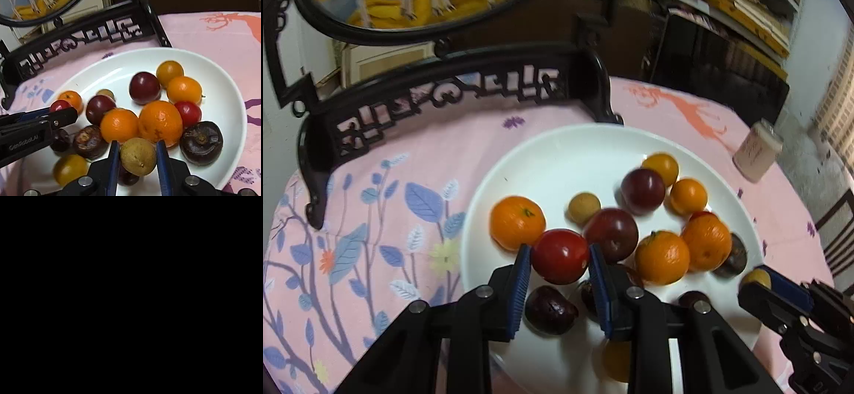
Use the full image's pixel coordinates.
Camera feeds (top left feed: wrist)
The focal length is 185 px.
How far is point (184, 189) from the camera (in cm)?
7.4
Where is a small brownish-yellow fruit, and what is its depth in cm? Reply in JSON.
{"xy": [138, 155], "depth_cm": 11.1}
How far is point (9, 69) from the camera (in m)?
0.358
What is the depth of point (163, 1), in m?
0.922
